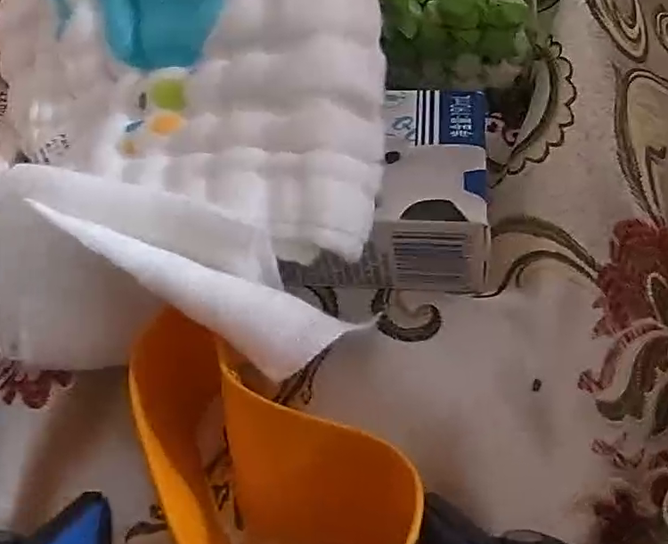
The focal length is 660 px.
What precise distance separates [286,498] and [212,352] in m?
0.04

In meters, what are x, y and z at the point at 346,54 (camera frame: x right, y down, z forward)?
(0.004, -0.056, 0.165)

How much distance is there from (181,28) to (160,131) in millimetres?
30

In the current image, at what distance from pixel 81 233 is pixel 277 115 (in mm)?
57

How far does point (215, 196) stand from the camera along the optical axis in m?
0.16

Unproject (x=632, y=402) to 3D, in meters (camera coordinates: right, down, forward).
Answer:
(0.083, 0.034, 0.167)

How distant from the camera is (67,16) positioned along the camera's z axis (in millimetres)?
180

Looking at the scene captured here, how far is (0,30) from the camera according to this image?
191 millimetres

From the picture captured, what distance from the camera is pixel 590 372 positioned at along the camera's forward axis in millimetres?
175

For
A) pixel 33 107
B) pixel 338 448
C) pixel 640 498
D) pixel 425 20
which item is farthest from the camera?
pixel 425 20

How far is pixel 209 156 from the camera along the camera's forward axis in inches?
6.50

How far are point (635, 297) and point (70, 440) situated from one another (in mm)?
168

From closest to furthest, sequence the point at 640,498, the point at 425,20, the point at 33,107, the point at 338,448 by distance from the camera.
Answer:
the point at 338,448 → the point at 640,498 → the point at 33,107 → the point at 425,20

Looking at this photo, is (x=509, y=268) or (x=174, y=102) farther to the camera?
(x=509, y=268)

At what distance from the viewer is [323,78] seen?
0.16 m

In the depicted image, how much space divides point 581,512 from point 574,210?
9.0 centimetres

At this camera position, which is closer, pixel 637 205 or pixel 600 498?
pixel 600 498

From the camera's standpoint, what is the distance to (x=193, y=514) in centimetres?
14.4

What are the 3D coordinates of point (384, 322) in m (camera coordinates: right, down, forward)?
(0.014, 0.014, 0.189)

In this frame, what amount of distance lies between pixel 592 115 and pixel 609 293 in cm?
5.9

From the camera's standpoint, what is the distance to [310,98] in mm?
164

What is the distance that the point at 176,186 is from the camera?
16.3 cm

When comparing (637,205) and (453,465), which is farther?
(637,205)
